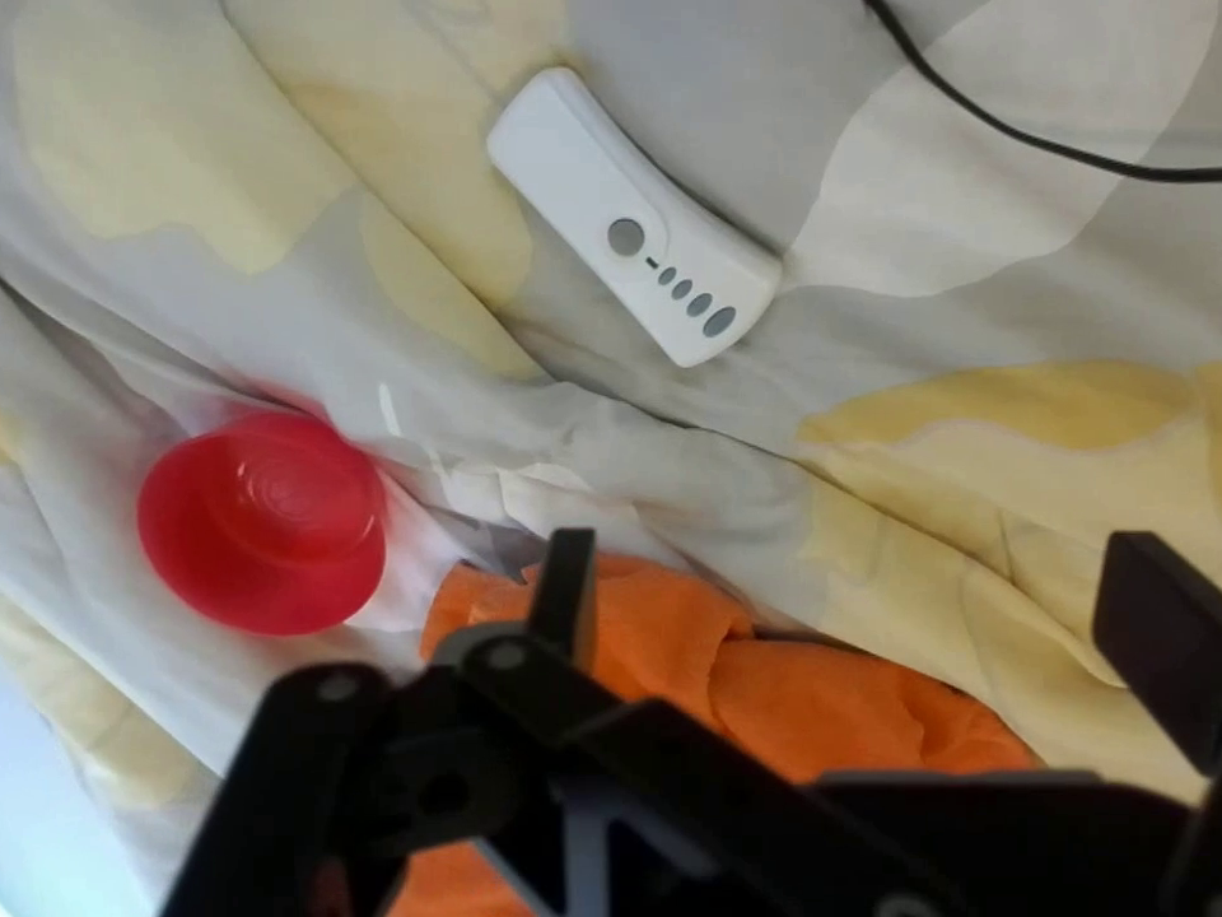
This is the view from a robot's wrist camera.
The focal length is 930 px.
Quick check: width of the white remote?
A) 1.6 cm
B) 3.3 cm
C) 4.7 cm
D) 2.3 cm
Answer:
C) 4.7 cm
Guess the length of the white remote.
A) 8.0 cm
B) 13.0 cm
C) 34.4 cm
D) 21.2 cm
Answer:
B) 13.0 cm
